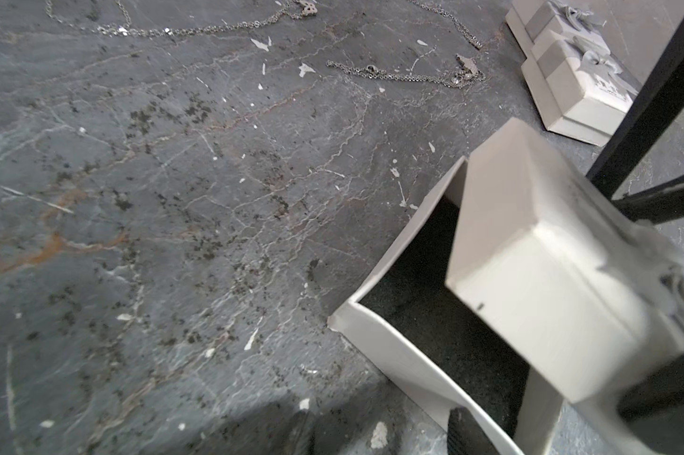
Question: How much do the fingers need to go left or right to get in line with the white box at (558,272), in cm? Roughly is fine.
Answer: 4 centimetres right

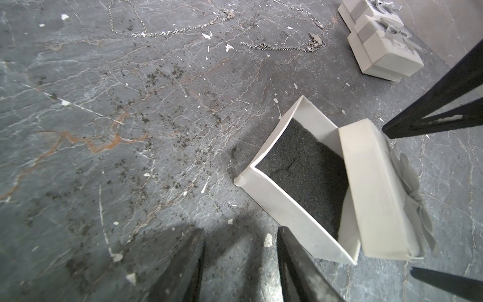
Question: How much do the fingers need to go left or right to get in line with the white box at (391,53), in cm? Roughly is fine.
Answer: 19 centimetres right

